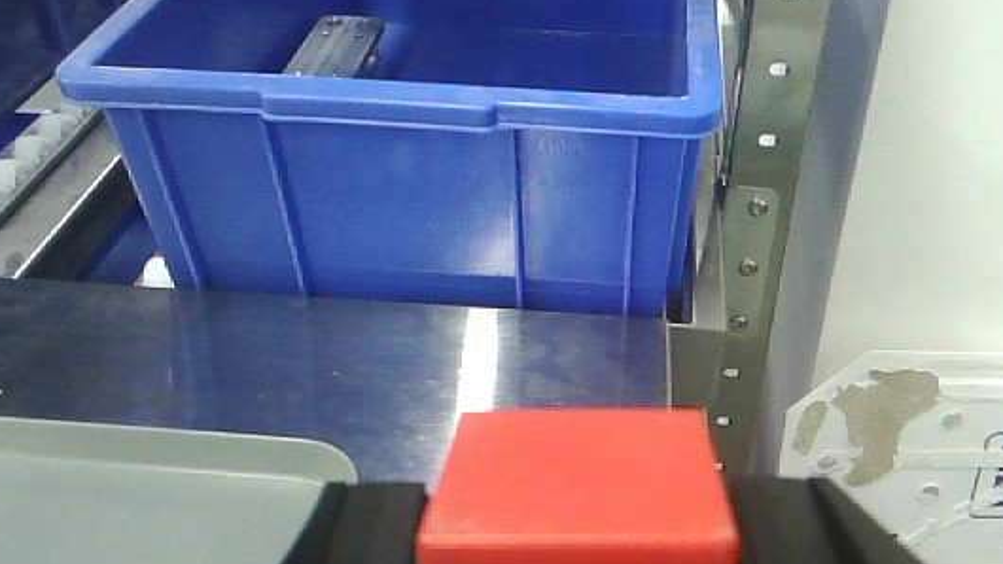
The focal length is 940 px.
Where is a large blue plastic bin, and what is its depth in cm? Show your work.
Location: (510, 165)
Endpoints: (67, 90), (720, 90)
Size in the image = 720 - 67 = 653 px
Physical size ≈ 34.4 cm
Depth = focal length × physical size / size in the image = 940 × 34.4 / 653 = 49.5 cm
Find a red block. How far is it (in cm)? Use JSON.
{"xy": [581, 544], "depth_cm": 9.8}
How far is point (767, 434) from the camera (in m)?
0.93
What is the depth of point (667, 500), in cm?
10.4
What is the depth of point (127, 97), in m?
0.50
